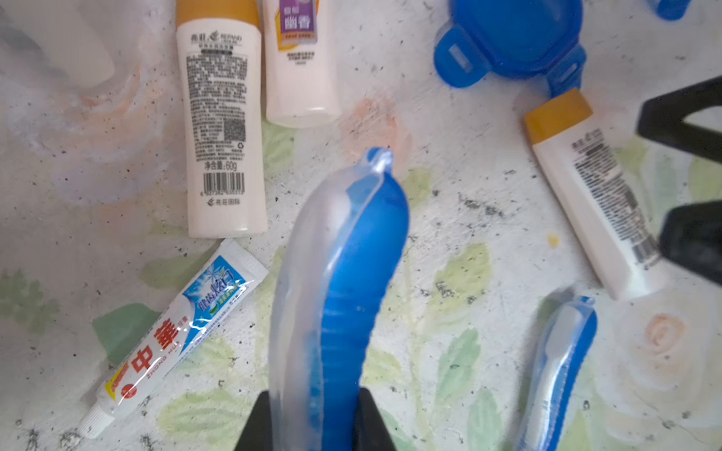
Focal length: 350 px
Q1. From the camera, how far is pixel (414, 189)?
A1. 0.212 m.

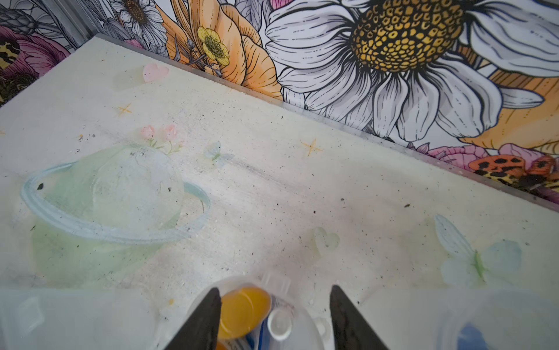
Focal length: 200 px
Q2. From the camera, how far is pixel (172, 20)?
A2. 0.343 m.

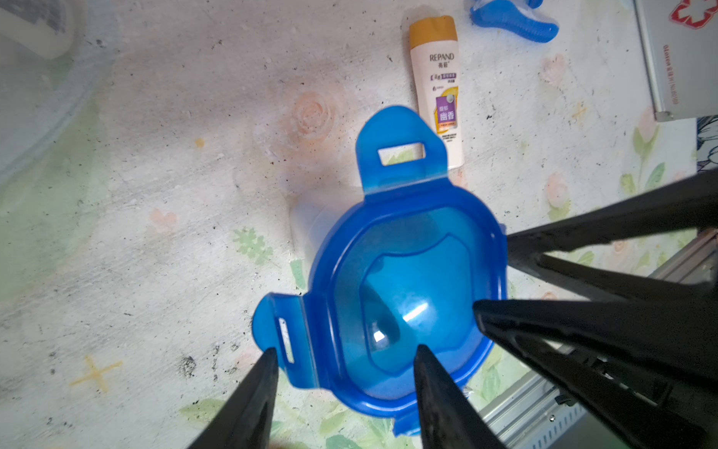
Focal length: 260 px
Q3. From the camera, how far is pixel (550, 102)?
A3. 0.301 m.

